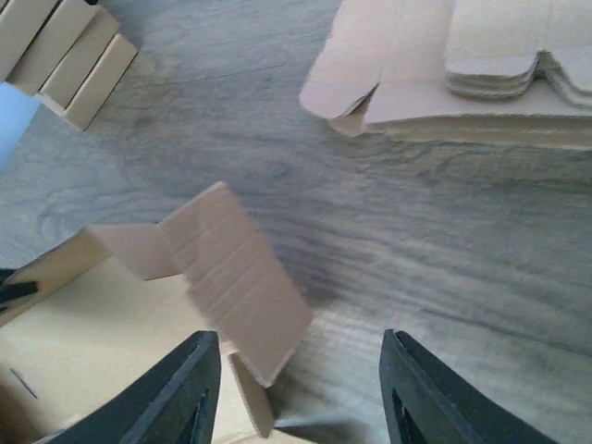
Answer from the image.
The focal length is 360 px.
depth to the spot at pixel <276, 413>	8.4 in
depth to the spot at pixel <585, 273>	6.5 in
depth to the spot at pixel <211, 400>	3.4 in
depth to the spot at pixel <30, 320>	9.5 in
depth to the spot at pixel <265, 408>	8.3 in
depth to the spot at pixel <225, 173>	12.4 in
